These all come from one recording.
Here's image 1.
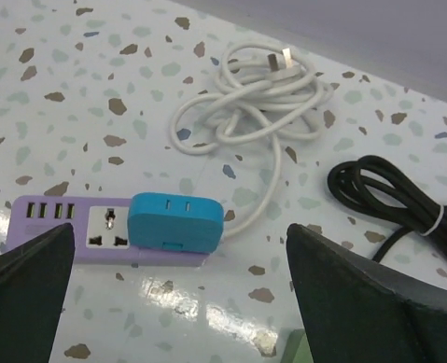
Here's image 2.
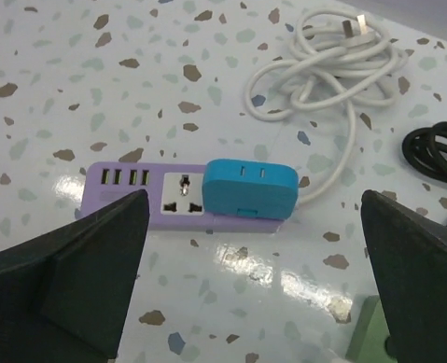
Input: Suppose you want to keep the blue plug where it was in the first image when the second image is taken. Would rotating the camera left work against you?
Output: yes
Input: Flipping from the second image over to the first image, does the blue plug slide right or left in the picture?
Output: left
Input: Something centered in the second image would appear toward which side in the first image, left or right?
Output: left
